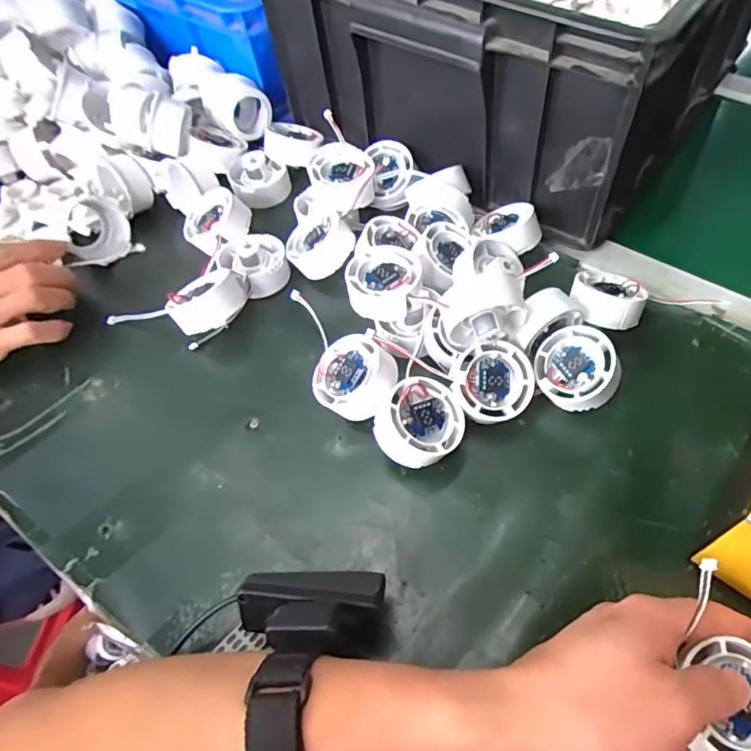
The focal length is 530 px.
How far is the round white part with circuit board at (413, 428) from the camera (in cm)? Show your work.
Opposite edges: (373, 422), (465, 422)
Actual size ≈ 6.0 cm
Size in pixels = 465 − 373 = 92 px
Distance = focal length × actual size / size in pixels = 530 × 6.0 / 92 = 34.6 cm
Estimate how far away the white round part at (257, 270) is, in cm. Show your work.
Opposite edges: (216, 263), (289, 263)
Actual size ≈ 6.1 cm
Size in pixels = 289 − 216 = 73 px
Distance = focal length × actual size / size in pixels = 530 × 6.1 / 73 = 44.3 cm
